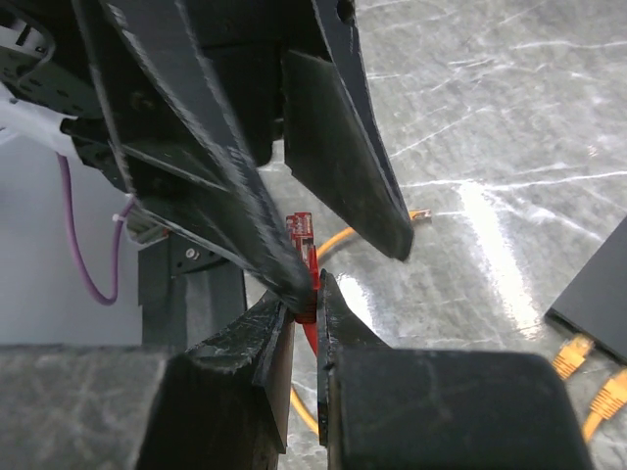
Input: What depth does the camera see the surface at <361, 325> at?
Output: 3.6 in
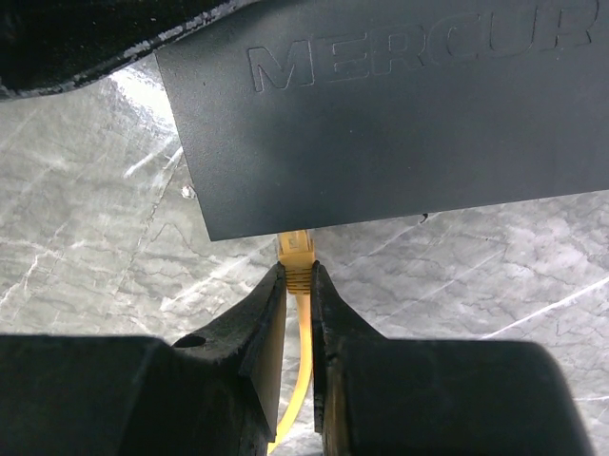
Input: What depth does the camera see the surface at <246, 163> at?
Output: 4.4 in
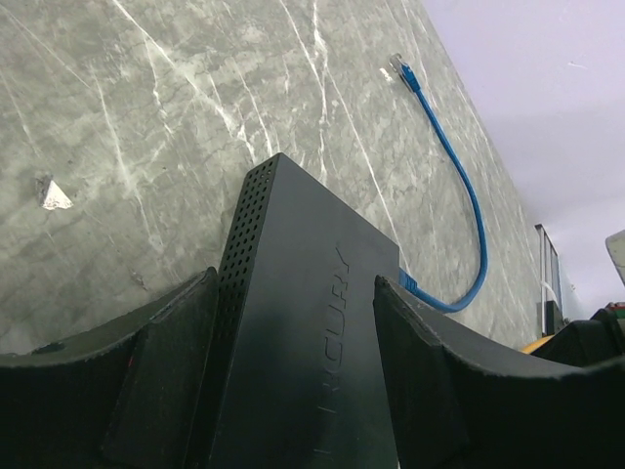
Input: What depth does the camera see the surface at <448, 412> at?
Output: 2.7 in
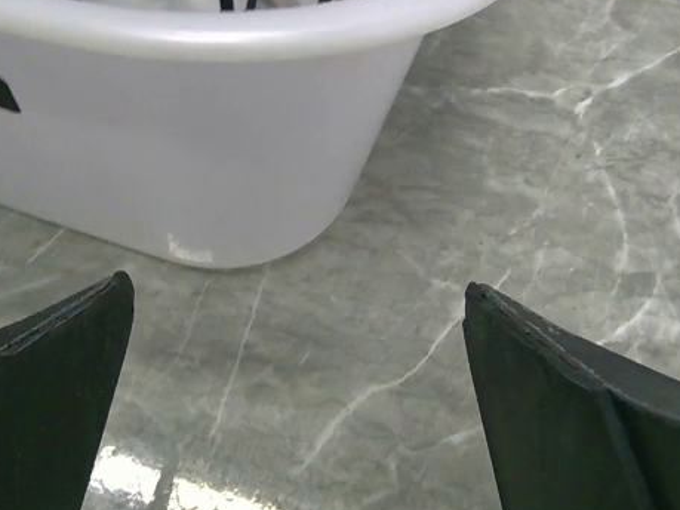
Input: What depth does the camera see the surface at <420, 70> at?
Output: 13.2 in
